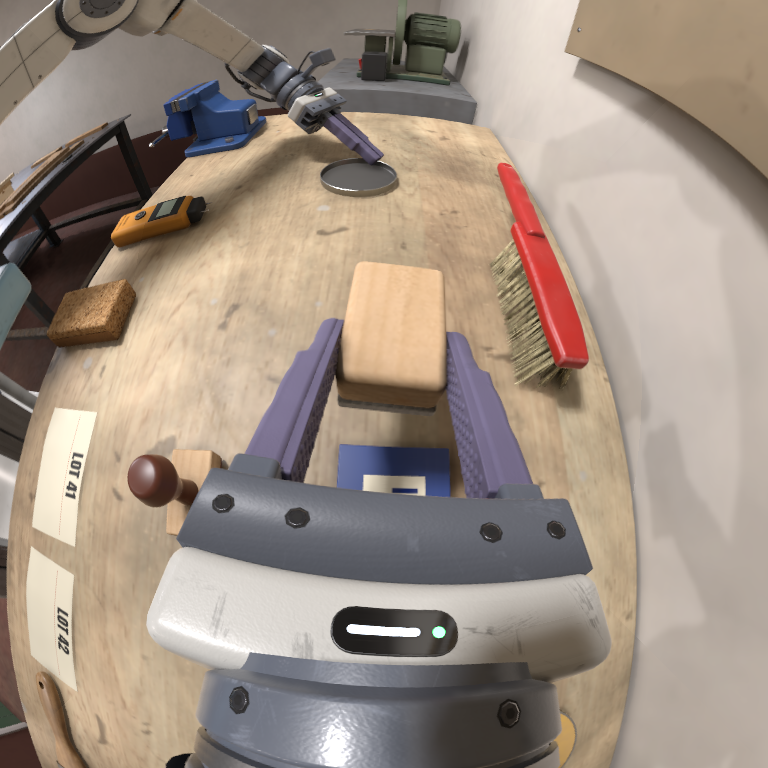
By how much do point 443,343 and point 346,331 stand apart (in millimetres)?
45

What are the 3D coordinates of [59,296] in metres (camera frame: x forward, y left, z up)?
(1.369, 2.173, 0.586)

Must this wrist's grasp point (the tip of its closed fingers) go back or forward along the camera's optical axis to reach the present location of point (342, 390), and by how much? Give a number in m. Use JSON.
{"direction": "back", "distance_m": 0.018}

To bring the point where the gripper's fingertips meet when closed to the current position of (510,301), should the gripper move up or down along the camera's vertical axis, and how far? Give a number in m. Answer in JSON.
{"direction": "up", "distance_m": 0.060}

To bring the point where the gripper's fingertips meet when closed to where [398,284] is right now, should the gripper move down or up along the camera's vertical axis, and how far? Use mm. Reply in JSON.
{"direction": "up", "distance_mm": 28}

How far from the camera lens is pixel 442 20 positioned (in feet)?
1.744

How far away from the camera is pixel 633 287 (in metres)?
0.238

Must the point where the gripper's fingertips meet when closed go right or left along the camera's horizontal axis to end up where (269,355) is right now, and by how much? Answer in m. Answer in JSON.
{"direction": "left", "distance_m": 0.100}

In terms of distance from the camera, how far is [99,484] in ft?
0.643

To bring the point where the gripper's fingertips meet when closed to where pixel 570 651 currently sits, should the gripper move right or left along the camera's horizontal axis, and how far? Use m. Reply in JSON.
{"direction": "right", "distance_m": 0.026}

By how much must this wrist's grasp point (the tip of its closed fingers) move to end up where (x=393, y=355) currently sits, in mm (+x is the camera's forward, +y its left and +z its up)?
(-23, 1, -10)

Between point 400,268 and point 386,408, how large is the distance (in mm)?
75

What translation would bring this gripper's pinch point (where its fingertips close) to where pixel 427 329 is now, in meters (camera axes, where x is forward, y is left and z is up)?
(-0.015, -0.015, 0.003)

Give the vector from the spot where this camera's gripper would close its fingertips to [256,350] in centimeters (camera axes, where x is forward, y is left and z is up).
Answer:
(9.6, 11.3, 0.6)

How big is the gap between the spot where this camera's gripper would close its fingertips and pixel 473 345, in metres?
0.135

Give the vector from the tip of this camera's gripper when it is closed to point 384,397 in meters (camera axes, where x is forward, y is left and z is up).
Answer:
(-0.016, 0.005, -0.029)

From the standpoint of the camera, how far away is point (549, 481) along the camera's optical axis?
22.8 cm

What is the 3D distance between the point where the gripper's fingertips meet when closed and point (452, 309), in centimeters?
14.9

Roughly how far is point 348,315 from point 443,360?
0.162ft

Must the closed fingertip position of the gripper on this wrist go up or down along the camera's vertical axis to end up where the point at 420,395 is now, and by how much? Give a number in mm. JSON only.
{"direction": "down", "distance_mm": 28}
